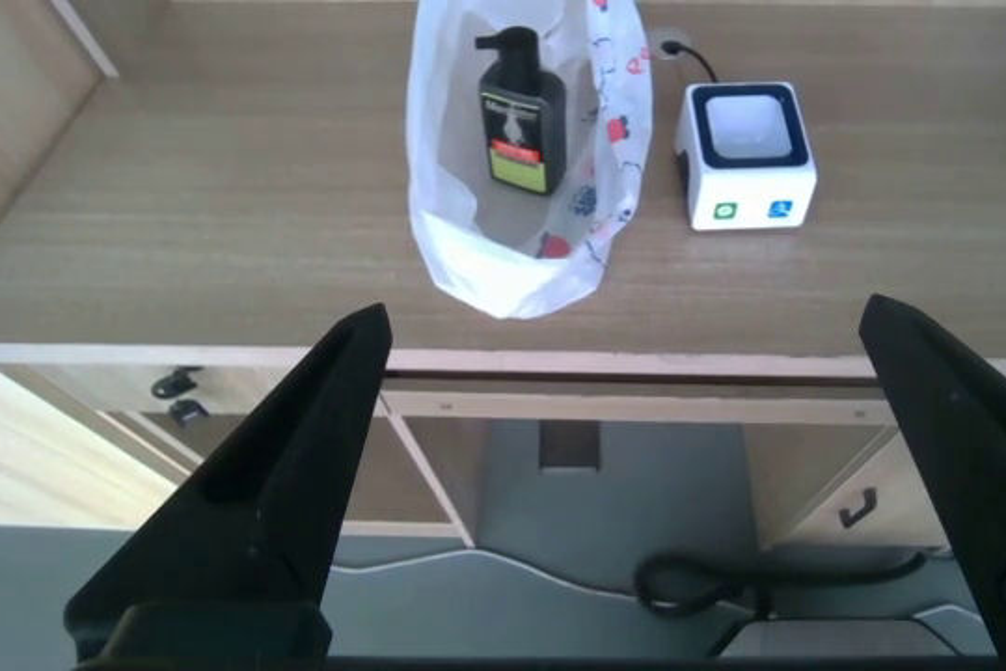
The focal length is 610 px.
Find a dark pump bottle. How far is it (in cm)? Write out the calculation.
Location: (522, 92)
Endpoints: (482, 116), (564, 108)
Apparent size = sqrt((564 - 482)^2 + (116 - 108)^2) = 82 px
Real size ≈ 6.5 cm
Distance = focal length * real size / apparent size = 610 * 6.5 / 82 = 48.4 cm
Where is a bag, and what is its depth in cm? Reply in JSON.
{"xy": [515, 269], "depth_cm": 38.5}
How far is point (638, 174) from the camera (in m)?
0.449
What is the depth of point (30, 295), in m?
0.478
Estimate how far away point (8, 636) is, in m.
1.036
